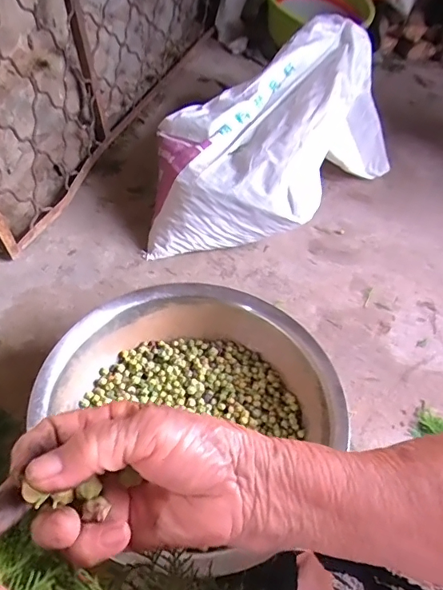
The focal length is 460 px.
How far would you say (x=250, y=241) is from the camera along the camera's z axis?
1082mm

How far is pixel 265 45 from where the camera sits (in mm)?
1777

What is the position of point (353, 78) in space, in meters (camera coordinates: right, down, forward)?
(0.374, -0.611, 1.287)

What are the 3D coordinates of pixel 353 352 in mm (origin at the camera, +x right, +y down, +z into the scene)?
(272, 117, 935)

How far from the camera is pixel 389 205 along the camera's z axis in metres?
1.291

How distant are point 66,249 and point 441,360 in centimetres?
85.2

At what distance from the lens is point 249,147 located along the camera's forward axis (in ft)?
3.355

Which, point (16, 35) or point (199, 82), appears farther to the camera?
point (199, 82)

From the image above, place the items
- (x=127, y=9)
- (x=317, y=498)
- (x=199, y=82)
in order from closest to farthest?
(x=317, y=498) → (x=127, y=9) → (x=199, y=82)

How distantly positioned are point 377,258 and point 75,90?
89.8 centimetres

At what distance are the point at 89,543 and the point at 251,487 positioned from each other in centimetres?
8.0

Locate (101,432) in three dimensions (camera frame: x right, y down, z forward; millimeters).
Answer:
(-56, 64, 212)

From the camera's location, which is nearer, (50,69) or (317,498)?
(317,498)

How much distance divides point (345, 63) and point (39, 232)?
876 millimetres

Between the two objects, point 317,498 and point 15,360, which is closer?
point 317,498

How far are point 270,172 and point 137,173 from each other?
1.424 ft

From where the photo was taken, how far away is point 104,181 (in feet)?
3.951

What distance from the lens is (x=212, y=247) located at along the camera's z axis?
1060mm

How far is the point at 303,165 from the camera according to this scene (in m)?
1.017

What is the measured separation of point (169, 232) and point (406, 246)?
24.12 inches

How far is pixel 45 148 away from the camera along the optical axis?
1.168m

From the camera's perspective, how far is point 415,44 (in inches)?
80.43

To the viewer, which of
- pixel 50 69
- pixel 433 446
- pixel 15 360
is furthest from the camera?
pixel 50 69
